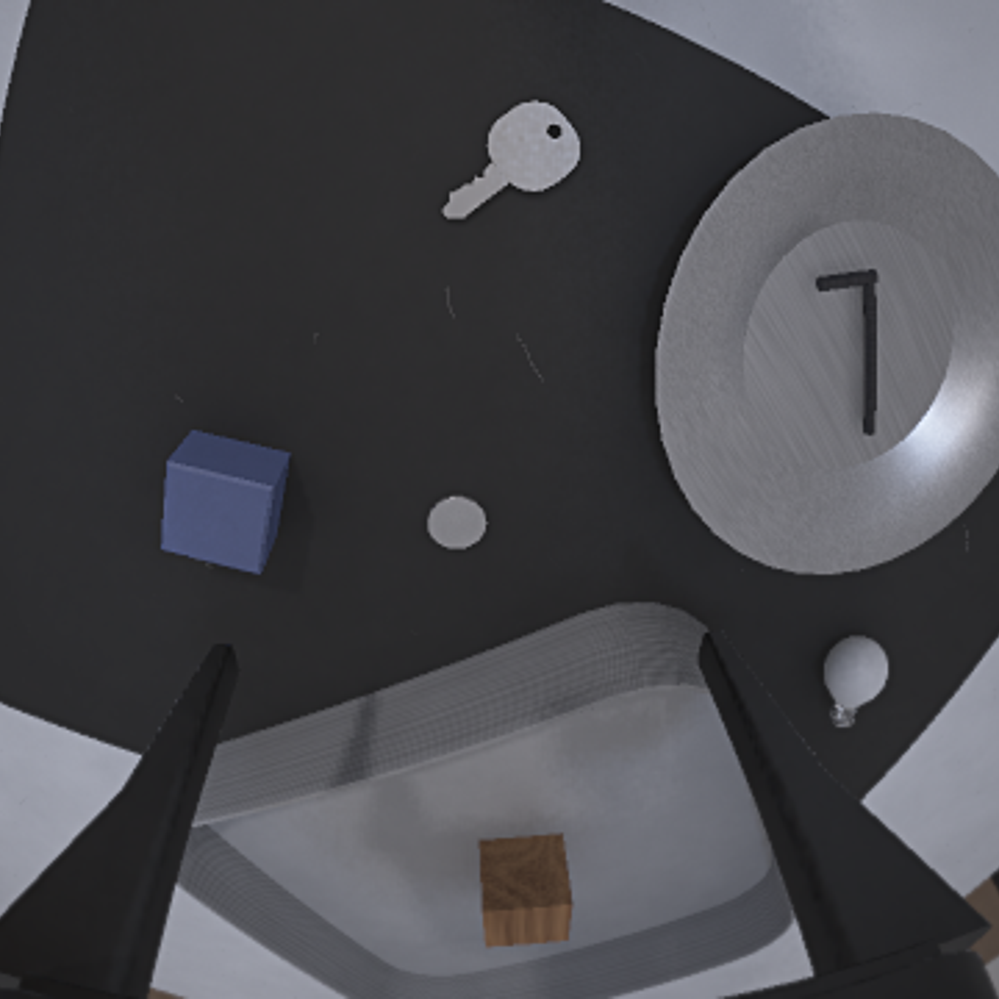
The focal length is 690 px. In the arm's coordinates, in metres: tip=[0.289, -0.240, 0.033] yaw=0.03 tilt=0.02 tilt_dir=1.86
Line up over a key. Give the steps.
Key: pixel (520, 156)
Spot straight below the gripper: (462, 485)
Offset right in the image ~ 0.017 m
Offset up in the image ~ 0.098 m
Image right, in the arm's axes = (cos(yaw), sin(yaw)) = (cos(0.03), sin(0.03)) = (1.000, 0.030)
Image up, in the arm's axes = (-sin(yaw), cos(yaw)) = (-0.030, 1.000)
Move = offset right * image right + offset up * image up = 0.017 * (1.000, 0.030) + 0.098 * (-0.030, 1.000) = (0.014, 0.099) m
Goal = tip + move = (0.289, -0.240) + (0.014, 0.099) = (0.303, -0.141) m
Length of the move = sqrt(0.014**2 + 0.099**2) = 0.100 m
Lined up before the move (within 0.02 m)? 0.100 >= 0.02, so no
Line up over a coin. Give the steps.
Coin: pixel (456, 523)
Spot straight below the gripper: (462, 485)
Offset right in the image ~ -0.002 m
Offset up in the image ~ -0.012 m
Image right, in the arm's axes = (cos(yaw), sin(yaw)) = (cos(0.03), sin(0.03)) = (1.000, 0.030)
Image up, in the arm's axes = (-sin(yaw), cos(yaw)) = (-0.030, 1.000)
Move = offset right * image right + offset up * image up = -0.002 * (1.000, 0.030) + (-0.012) * (-0.030, 1.000) = (-0.002, -0.012) m
Goal = tip + move = (0.289, -0.240) + (-0.002, -0.012) = (0.287, -0.252) m
Length of the move = sqrt((-0.002)**2 + (-0.012)**2) = 0.012 m
Lined up before the move (within 0.02 m)? 0.012 < 0.02, so yes
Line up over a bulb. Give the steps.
Bulb: pixel (853, 675)
Spot straight below the gripper: (462, 485)
Offset right in the image ~ 0.148 m
Offset up in the image ~ -0.072 m
Image right, in the arm's axes = (cos(yaw), sin(yaw)) = (cos(0.03), sin(0.03)) = (1.000, 0.030)
Image up, in the arm's axes = (-sin(yaw), cos(yaw)) = (-0.030, 1.000)
Move = offset right * image right + offset up * image up = 0.148 * (1.000, 0.030) + (-0.072) * (-0.030, 1.000) = (0.150, -0.068) m
Goal = tip + move = (0.289, -0.240) + (0.150, -0.068) = (0.439, -0.308) m
Length of the move = sqrt(0.150**2 + (-0.068)**2) = 0.165 m
Lined up before the move (within 0.02 m)? 0.165 >= 0.02, so no
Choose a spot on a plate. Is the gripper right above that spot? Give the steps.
Plate: pixel (800, 345)
Spot straight below the gripper: (462, 485)
Offset right in the image ~ 0.102 m
Offset up in the image ~ 0.047 m
Image right, in the arm's axes = (cos(yaw), sin(yaw)) = (cos(0.03), sin(0.03)) = (1.000, 0.030)
Image up, in the arm's axes = (-sin(yaw), cos(yaw)) = (-0.030, 1.000)
Move = offset right * image right + offset up * image up = 0.102 * (1.000, 0.030) + 0.047 * (-0.030, 1.000) = (0.101, 0.050) m
Goal = tip + move = (0.289, -0.240) + (0.101, 0.050) = (0.390, -0.190) m
Length of the move = sqrt(0.101**2 + 0.050**2) = 0.113 m
Lined up (within 0.02 m)? 0.113 >= 0.02, so no
